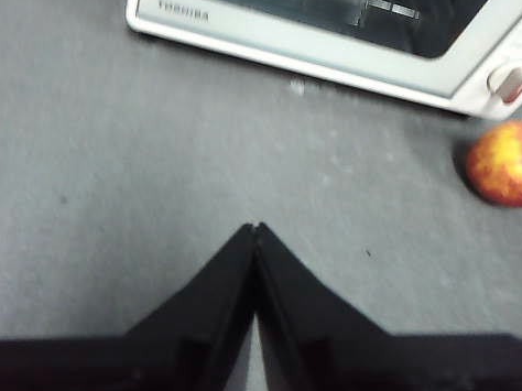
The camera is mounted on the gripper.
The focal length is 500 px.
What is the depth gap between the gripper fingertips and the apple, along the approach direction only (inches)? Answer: 10.8 in.
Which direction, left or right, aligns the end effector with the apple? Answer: Right.
